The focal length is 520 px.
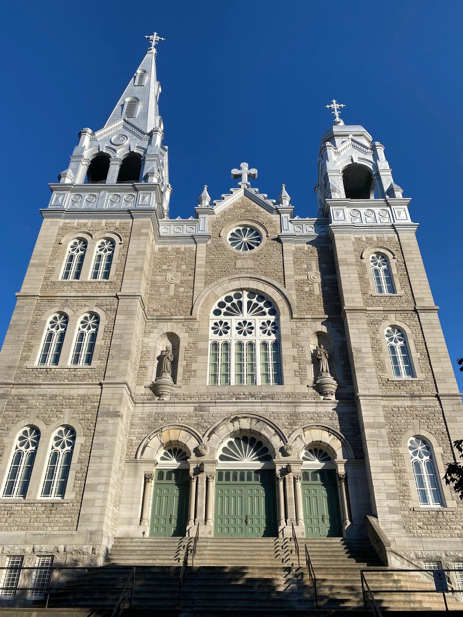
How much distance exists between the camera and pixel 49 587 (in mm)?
13250

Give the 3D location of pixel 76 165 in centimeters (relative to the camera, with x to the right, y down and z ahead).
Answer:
(-755, -692, 2503)

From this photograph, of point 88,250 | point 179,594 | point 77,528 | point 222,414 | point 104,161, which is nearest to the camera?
point 179,594

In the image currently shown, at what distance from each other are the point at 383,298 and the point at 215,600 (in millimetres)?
13040

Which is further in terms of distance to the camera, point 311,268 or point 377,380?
point 311,268

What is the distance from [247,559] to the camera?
14.6 metres

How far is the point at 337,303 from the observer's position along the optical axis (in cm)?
2114

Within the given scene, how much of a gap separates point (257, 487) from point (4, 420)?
28.7ft

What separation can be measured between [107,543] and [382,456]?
354 inches

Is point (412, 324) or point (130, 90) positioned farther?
point (130, 90)

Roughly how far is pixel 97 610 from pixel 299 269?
50.0 ft

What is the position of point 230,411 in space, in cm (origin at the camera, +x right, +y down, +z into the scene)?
(-3, 366, 1839)

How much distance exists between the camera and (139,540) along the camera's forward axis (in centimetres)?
1593

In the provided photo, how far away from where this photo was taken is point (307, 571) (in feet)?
44.2

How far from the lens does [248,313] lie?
2134cm

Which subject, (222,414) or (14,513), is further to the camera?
(222,414)

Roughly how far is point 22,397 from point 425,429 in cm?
1372

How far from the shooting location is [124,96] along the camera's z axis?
97.7 feet

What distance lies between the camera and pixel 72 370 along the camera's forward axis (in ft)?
60.0

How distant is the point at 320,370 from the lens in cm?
1906

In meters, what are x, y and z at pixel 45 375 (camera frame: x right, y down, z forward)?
(-6.57, 2.36, 18.20)

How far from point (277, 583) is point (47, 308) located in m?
12.9

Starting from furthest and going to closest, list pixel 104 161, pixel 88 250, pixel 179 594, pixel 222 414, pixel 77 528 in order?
pixel 104 161 > pixel 88 250 > pixel 222 414 > pixel 77 528 > pixel 179 594
